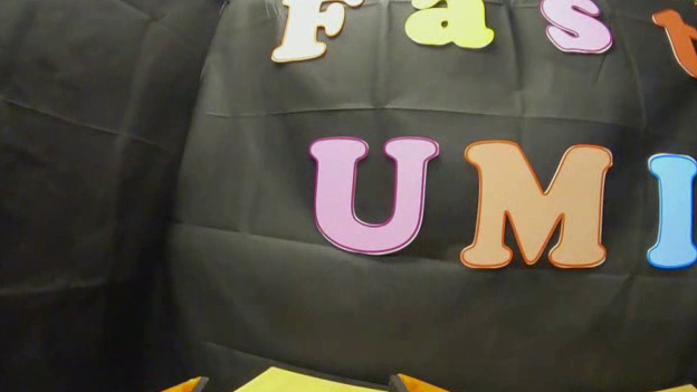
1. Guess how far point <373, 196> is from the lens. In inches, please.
approximately 31.3 inches
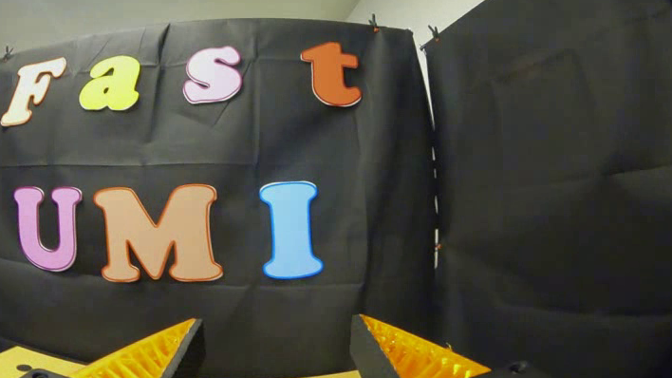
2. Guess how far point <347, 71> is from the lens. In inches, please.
approximately 39.7 inches
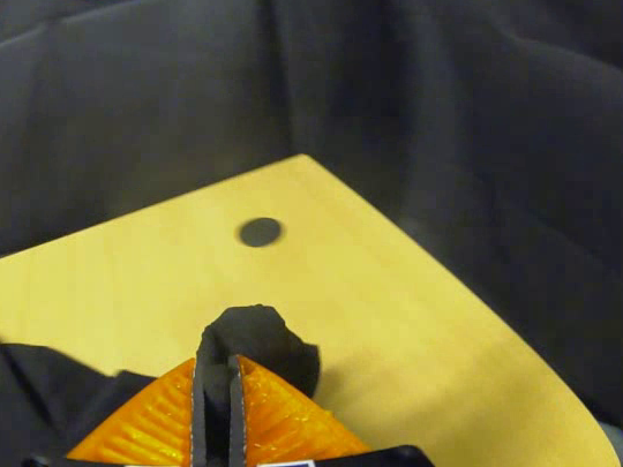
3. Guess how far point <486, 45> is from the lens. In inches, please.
approximately 21.7 inches
